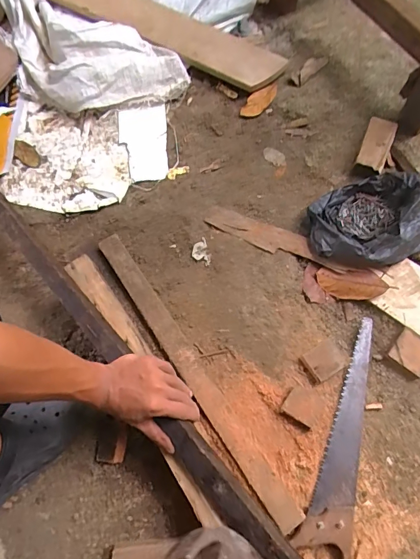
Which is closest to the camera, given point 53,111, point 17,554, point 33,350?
point 33,350

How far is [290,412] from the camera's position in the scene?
620 millimetres

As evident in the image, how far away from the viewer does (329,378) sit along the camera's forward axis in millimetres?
652

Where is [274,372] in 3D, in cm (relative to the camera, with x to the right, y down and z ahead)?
(10.6, 15.4, 66.4)

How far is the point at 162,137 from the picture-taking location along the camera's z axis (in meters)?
0.85

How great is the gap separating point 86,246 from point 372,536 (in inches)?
26.00

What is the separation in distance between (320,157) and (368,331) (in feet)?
1.19

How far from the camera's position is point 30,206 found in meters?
0.80

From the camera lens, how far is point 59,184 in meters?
0.81

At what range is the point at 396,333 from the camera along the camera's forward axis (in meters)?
0.69

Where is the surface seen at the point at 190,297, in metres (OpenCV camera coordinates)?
(-0.035, 0.033, 0.733)

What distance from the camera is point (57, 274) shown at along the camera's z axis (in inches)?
25.22

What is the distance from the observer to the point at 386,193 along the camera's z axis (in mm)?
754

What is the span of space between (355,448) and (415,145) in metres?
0.60

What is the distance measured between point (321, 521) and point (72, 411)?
40.4 cm

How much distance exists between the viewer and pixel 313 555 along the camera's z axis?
0.57 meters

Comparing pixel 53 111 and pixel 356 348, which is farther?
pixel 53 111

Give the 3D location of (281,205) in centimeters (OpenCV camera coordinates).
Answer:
(14.0, -14.5, 78.0)

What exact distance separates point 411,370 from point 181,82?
0.73 metres

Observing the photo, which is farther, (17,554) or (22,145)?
(22,145)

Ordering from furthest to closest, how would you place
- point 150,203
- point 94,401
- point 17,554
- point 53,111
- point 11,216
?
point 53,111 > point 150,203 > point 11,216 > point 17,554 > point 94,401

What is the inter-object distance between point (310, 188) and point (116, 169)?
0.39 meters

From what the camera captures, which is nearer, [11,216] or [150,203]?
[11,216]
